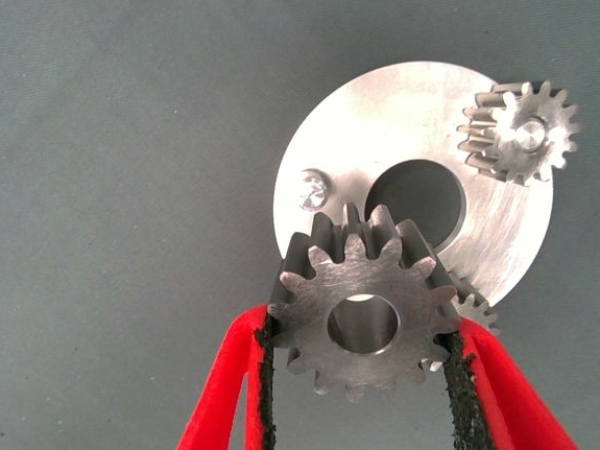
Point 570,179 lies at roughly 0.184 metres from the camera.
Between point 3,301 and point 431,361, the one more in the foreground is point 431,361.
Measured in 3D, the distance from point 549,10 to point 493,48 is 0.028 metres.
The distance from the camera to point 80,441 is 0.230 metres.
The vector from point 570,179 to point 558,431 has a length of 0.157 metres.
From the viewpoint of this photo, point 549,10 is 0.165 metres away.
Between point 558,431 and point 493,48, the greater distance from the camera belongs to point 493,48.
